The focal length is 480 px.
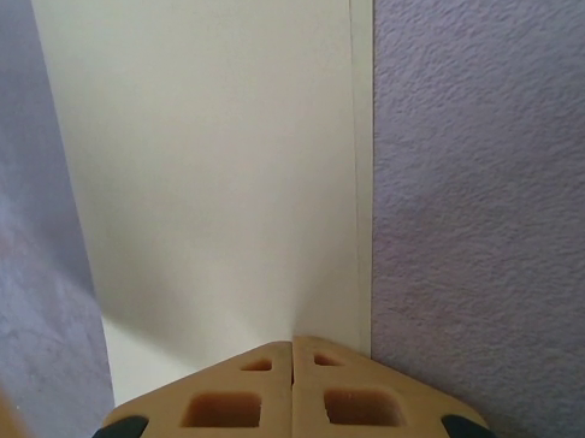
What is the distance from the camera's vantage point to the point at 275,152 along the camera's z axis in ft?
0.263

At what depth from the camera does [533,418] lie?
0.066 meters

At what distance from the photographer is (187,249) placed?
0.357 ft

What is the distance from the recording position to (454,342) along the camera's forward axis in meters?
0.071

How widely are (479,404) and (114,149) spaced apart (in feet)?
0.312

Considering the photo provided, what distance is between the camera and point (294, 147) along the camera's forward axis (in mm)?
77

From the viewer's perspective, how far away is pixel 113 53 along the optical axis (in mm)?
103

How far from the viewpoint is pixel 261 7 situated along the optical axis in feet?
0.235

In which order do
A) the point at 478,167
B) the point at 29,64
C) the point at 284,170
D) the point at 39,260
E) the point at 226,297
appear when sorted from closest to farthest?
the point at 478,167
the point at 284,170
the point at 226,297
the point at 29,64
the point at 39,260

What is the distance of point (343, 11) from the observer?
0.208 feet

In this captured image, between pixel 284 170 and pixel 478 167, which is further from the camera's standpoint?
pixel 284 170

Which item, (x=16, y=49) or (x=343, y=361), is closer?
(x=343, y=361)

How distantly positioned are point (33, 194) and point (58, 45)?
0.067 metres

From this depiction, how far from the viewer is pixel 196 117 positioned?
0.298 feet

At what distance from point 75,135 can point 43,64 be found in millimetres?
22

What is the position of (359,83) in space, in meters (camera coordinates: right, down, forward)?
(0.009, -0.019, 0.065)

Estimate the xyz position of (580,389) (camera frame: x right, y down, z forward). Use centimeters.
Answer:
(3.6, 2.1, 6.1)

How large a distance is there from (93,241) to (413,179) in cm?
11.0

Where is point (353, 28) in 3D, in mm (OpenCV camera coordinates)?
(8, -26, 63)

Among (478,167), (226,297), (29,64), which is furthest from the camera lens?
(29,64)

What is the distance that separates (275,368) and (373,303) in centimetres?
1.9

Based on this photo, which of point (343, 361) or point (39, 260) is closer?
point (343, 361)
